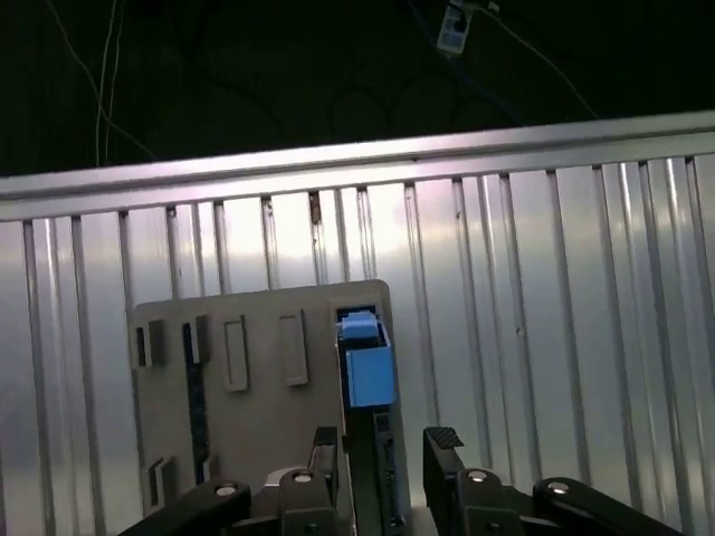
**Question:** Report the depth value at the spot at pixel (313, 326). Reply in plain English.
**Answer:** It's 352 millimeters away.

**Question:** Distance of the spot at pixel (495, 396) from the lens? Reply in plain English.
**Answer:** About 363 millimeters from the camera.

**Question:** Which is farther from the spot the photo was taken from, the spot at pixel (35, 113) or the spot at pixel (46, 431)? Reply in plain English.
**Answer:** The farther one is the spot at pixel (35, 113).

**Question:** Depth comparison between the spot at pixel (172, 19) and the spot at pixel (541, 130): which is farther? Reply in plain English.
**Answer:** the spot at pixel (172, 19)

